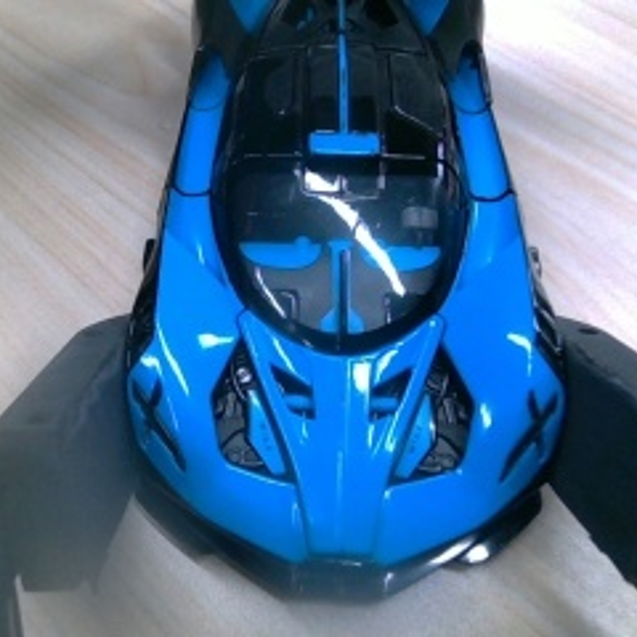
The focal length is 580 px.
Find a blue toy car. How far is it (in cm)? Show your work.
Pixel: (346, 349)
Edges: (139, 297), (545, 297)
Apparent size = 545 − 139 = 406 px
Physical size ≈ 5.7 cm
Depth = focal length × physical size ÷ apparent size = 580 × 5.7 ÷ 406 = 8.1 cm
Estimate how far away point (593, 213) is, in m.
0.130
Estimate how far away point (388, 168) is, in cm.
8.2
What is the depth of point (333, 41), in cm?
8.8
